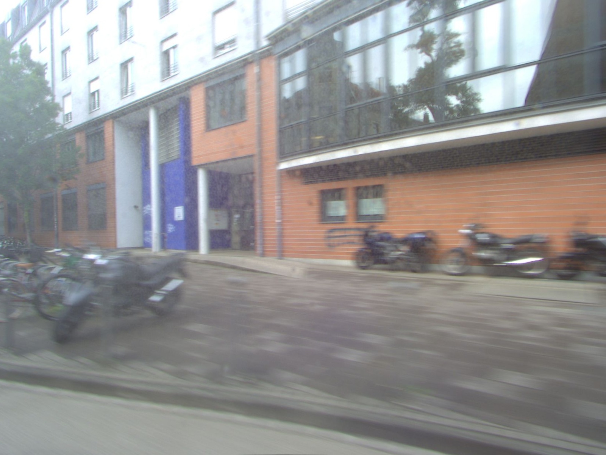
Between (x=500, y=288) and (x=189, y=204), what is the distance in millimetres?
13190

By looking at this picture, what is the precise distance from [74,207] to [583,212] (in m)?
25.2

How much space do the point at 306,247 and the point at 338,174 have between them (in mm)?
2512

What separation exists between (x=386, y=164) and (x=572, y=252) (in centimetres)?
476

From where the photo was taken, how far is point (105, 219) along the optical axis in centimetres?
2059

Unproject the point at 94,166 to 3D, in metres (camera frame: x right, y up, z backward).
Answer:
(-12.14, 3.41, -20.98)

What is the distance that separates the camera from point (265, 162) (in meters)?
13.4

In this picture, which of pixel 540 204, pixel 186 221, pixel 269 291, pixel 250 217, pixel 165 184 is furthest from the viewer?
pixel 250 217

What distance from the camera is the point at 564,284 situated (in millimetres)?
7572

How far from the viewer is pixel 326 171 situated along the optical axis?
1195cm

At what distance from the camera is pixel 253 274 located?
1025 centimetres

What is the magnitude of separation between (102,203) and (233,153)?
10.8m

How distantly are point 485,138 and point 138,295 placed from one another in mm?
7914

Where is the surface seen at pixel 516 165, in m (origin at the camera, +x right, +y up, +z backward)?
(4.93, 1.38, -8.94)

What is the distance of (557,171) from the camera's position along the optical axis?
8506mm

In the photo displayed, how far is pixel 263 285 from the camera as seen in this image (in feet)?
27.8

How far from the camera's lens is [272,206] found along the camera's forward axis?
520 inches

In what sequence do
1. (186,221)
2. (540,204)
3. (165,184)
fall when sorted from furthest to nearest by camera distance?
1. (165,184)
2. (186,221)
3. (540,204)

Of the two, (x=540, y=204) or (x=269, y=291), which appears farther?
(x=540, y=204)

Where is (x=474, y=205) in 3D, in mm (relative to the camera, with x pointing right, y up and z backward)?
(4214, 527, -9481)

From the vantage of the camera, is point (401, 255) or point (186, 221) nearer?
point (401, 255)

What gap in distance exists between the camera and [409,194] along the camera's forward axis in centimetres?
1038

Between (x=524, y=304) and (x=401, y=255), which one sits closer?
(x=524, y=304)
